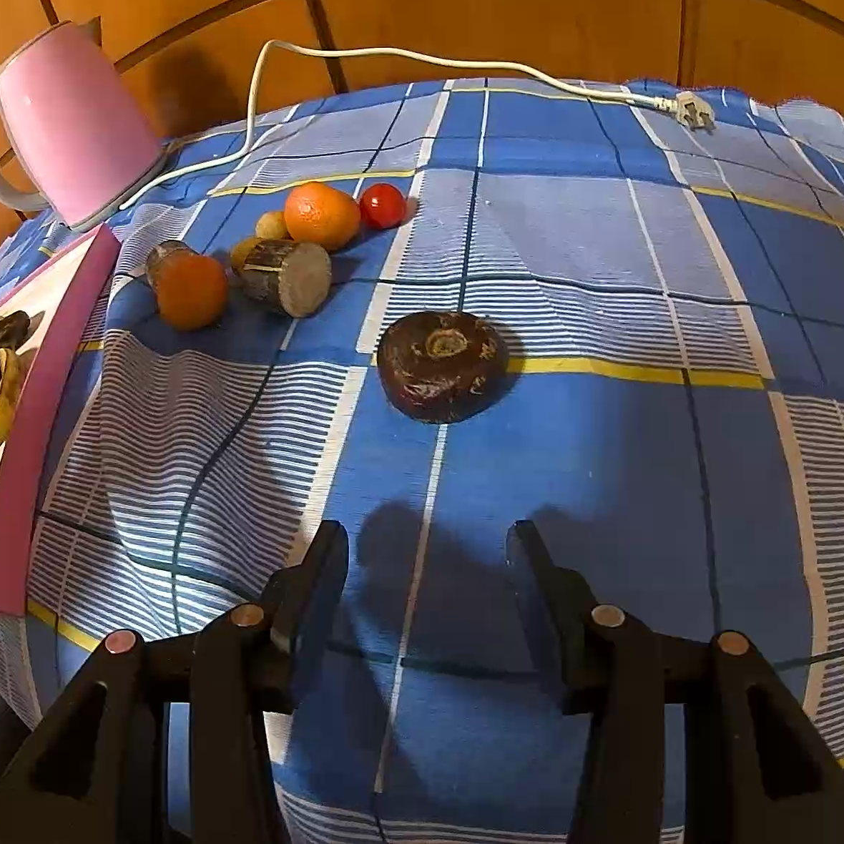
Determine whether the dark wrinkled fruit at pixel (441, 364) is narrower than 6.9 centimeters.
Yes.
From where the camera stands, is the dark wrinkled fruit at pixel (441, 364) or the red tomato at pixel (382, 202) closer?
The dark wrinkled fruit.
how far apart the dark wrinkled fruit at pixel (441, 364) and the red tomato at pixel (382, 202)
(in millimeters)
123 millimeters.
